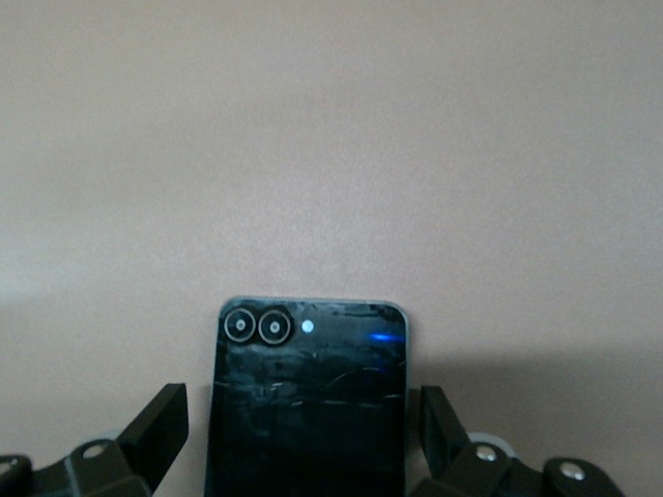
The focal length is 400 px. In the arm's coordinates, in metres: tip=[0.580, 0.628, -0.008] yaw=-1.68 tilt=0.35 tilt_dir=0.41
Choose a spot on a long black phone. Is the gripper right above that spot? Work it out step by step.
Long black phone: pixel (307, 419)
Spot straight below the gripper: (307, 395)
Offset right in the image ≈ 0.004 m
Offset up in the image ≈ -0.006 m
Image right, in the arm's axes = (cos(yaw), sin(yaw)) = (cos(-1.68), sin(-1.68)) = (-0.109, -0.994)
Image up, in the arm's axes = (-sin(yaw), cos(yaw)) = (0.994, -0.109)
Move = offset right × image right + offset up × image up = 0.004 × (-0.109, -0.994) + (-0.006) × (0.994, -0.109) = (-0.006, -0.003) m
Goal = tip + move = (0.580, 0.628) + (-0.006, -0.003) = (0.574, 0.625) m
Length of the move = √((-0.006)² + (-0.003)²) = 0.007 m
Lined up (within 0.02 m)? 0.007 < 0.02, so yes
